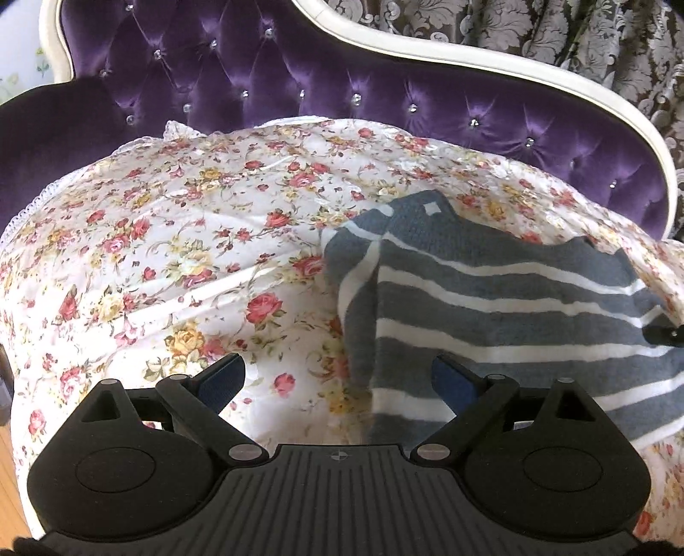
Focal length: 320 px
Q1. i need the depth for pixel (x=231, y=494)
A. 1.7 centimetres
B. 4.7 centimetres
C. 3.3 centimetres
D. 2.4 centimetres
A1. B

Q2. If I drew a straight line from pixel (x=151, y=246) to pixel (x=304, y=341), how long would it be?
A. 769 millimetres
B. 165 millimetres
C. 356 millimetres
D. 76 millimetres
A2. B

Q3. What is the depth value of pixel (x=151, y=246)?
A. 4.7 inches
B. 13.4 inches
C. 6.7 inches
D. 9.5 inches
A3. D

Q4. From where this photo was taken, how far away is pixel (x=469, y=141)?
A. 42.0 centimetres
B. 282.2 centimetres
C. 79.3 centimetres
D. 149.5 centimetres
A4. A

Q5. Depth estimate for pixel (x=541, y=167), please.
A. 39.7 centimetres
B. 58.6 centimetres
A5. A

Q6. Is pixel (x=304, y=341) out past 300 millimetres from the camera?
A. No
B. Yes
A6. A

